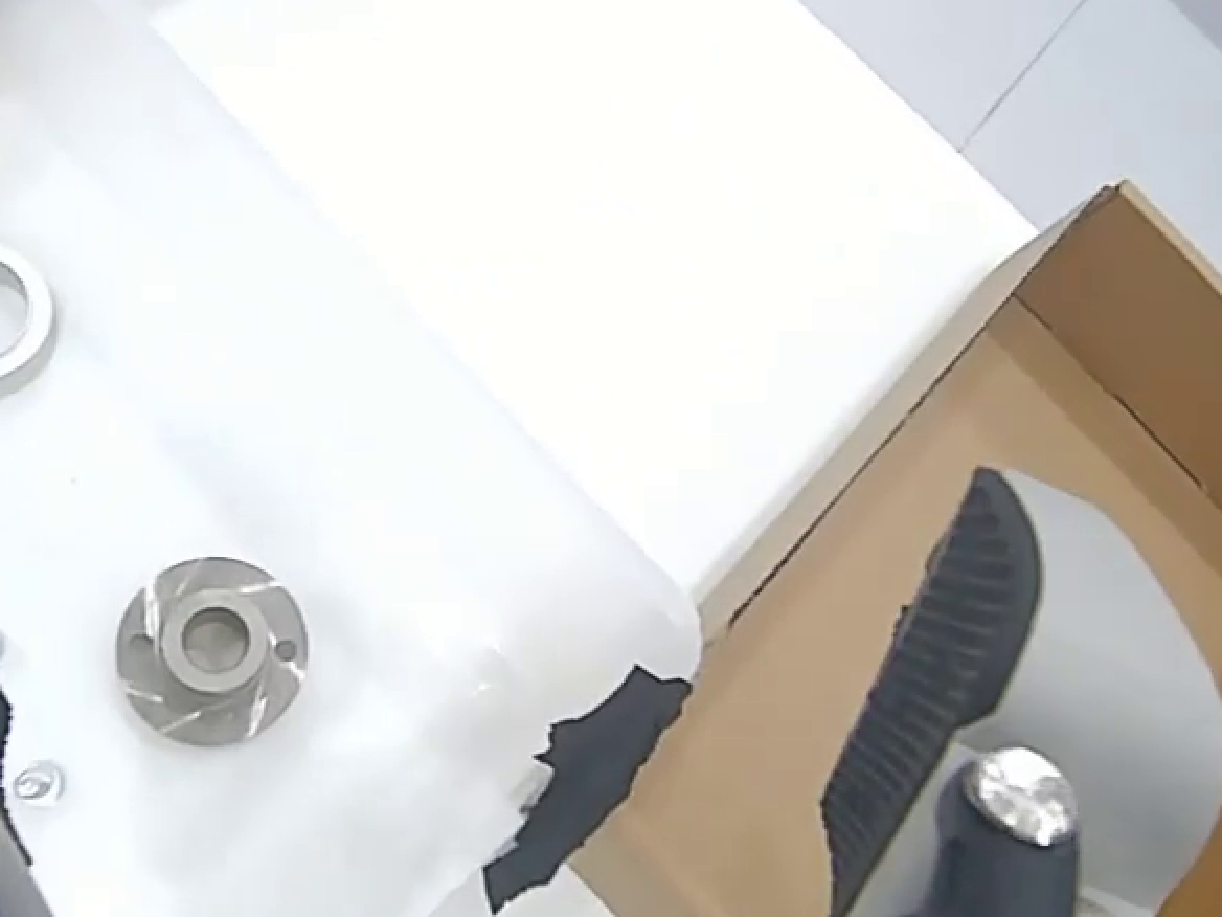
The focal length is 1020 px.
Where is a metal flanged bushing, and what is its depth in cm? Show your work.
Position in the image: (208, 639)
Endpoints: (116, 651), (306, 651)
Size in pixels = 306 − 116 = 190 px
True size ≈ 5.5 cm
Distance = focal length × true size / size in pixels = 1020 × 5.5 / 190 = 29.5 cm
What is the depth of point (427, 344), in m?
0.262
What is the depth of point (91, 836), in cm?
28.5
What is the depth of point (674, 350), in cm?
38.6
